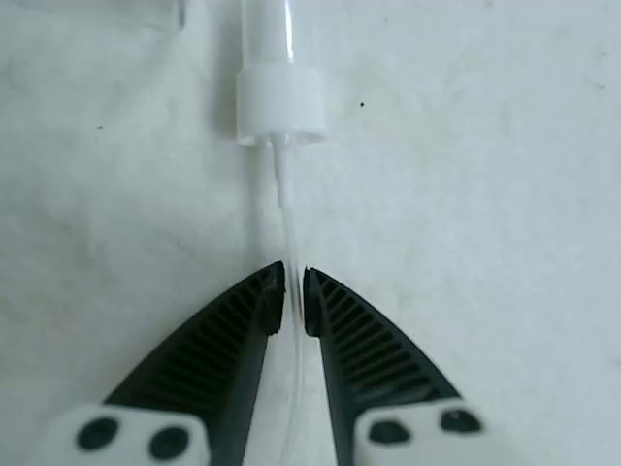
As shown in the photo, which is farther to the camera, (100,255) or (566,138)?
(566,138)

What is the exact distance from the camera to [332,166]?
14.0 centimetres

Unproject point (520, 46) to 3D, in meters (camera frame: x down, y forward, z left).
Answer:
(-0.066, 0.156, -0.071)

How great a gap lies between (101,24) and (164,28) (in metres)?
0.02

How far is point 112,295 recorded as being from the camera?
0.13 metres

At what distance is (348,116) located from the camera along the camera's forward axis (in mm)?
140

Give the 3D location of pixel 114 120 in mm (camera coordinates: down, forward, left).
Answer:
(-31, 122, 57)

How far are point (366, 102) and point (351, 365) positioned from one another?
0.279 feet

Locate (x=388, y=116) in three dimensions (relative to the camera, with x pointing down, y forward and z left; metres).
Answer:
(-0.038, 0.144, -0.023)

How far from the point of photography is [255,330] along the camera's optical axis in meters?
0.11

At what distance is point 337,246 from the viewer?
0.14 metres

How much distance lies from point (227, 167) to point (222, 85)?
24 millimetres

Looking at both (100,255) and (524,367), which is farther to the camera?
(524,367)

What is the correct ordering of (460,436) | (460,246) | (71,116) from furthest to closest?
(460,246)
(71,116)
(460,436)

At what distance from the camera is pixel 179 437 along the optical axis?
7.4 cm

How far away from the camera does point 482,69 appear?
0.15 meters

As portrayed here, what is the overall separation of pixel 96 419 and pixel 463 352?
12.2 centimetres

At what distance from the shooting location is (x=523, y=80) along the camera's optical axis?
157 millimetres

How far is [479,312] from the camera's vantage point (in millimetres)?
157

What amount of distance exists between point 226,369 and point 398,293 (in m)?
0.07

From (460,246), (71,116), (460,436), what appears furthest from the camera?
(460,246)

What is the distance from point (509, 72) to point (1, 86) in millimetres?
157
